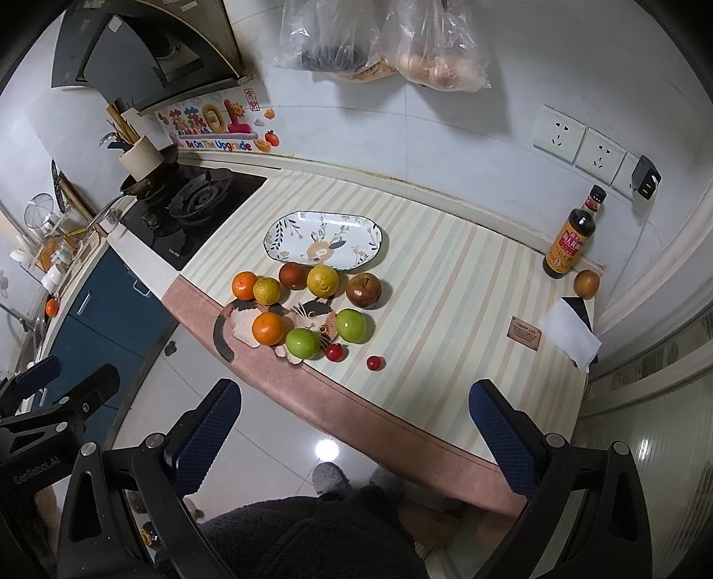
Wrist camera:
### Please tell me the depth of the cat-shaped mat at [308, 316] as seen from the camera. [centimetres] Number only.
54.0

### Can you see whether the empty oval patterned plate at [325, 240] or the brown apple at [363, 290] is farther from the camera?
empty oval patterned plate

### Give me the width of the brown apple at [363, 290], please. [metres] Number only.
0.066

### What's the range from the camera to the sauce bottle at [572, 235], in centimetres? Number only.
40.1

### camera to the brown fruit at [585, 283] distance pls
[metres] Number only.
0.450

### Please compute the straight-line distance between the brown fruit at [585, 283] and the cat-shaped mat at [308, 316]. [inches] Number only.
24.2

